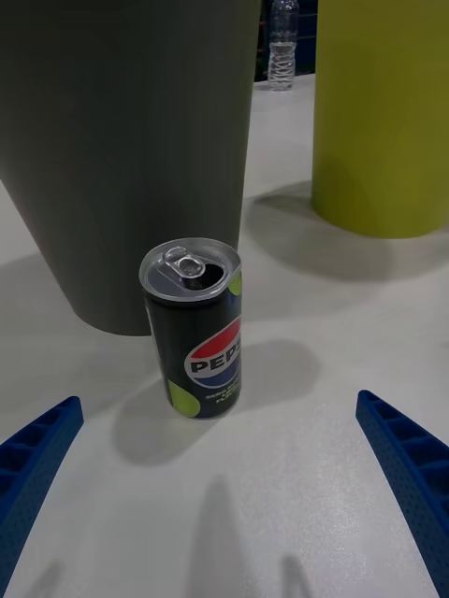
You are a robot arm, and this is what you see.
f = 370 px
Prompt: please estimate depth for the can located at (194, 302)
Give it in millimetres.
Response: 173 millimetres

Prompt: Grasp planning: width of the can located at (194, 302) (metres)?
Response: 0.048 metres

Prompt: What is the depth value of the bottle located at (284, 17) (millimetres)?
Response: 798 millimetres

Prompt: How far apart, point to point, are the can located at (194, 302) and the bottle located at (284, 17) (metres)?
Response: 0.896 metres

